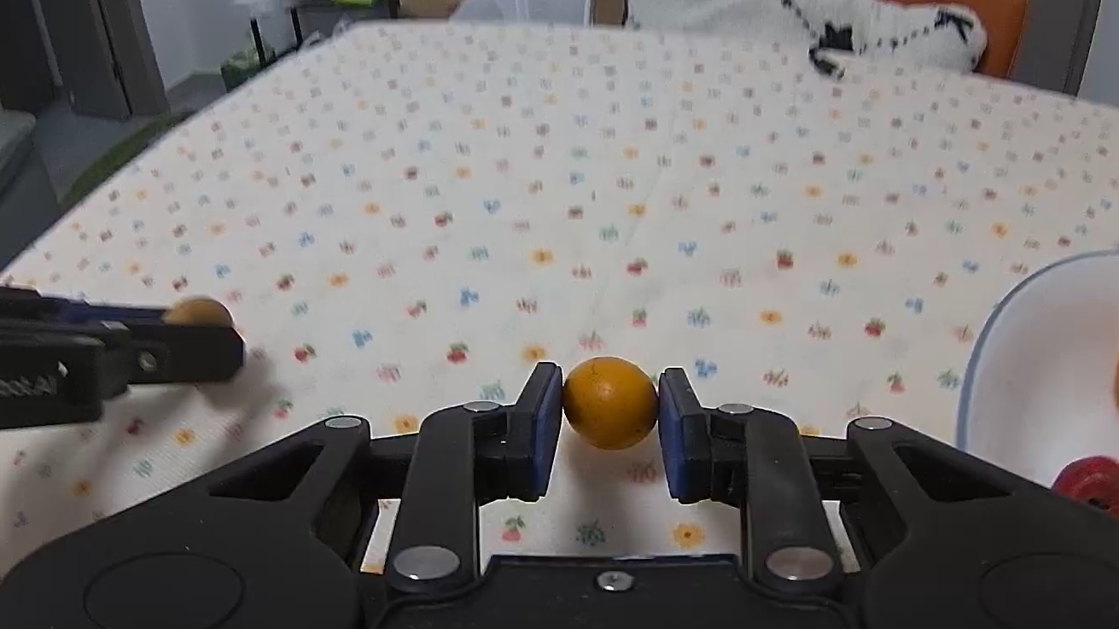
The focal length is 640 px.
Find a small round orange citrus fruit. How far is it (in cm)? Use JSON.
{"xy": [610, 401], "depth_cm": 13.3}
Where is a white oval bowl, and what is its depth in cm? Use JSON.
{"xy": [1015, 346], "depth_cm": 15.4}
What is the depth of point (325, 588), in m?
0.049
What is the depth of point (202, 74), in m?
2.288
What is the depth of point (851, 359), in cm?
19.7
